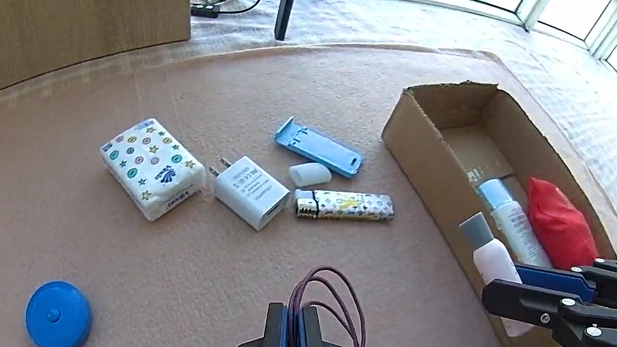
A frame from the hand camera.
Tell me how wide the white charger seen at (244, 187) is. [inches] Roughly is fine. Width-wise, the white charger seen at (244, 187) comes in at 2 in.
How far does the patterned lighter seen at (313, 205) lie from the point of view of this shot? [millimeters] The patterned lighter seen at (313, 205) sits 268 mm from the camera.
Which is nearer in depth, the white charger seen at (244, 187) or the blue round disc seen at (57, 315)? Of the white charger seen at (244, 187) and the blue round disc seen at (57, 315), nearest the camera position is the blue round disc.
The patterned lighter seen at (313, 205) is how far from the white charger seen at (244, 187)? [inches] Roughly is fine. Taking depth into account, the white charger seen at (244, 187) and the patterned lighter seen at (313, 205) are 2 in apart.
